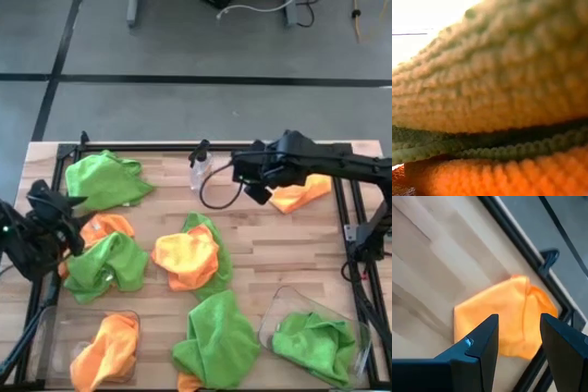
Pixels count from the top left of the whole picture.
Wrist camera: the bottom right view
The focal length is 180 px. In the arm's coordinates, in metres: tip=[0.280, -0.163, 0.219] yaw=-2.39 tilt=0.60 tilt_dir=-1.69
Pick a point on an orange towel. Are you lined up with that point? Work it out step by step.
Orange towel: pixel (503, 318)
Spot straight below the gripper: (450, 304)
Gap right in the picture ≈ 0.093 m
Gap up in the picture ≈ -0.028 m
Picture right, in the arm's axes = (cos(yaw), sin(yaw)) = (cos(-2.39), sin(-2.39)) = (-0.731, -0.683)
Picture up, in the arm's axes = (-sin(yaw), cos(yaw)) = (0.683, -0.731)
Move = gap right × picture right + gap up × picture up = 0.093 × (-0.731, -0.683) + (-0.028) × (0.683, -0.731) = (-0.087, -0.043) m
Target = tip + move = (0.280, -0.163) + (-0.087, -0.043) = (0.193, -0.206) m
Length of the move = √((-0.087)² + (-0.043)²) = 0.097 m
Lined up (within 0.02 m)? 0.097 ≥ 0.02, so no
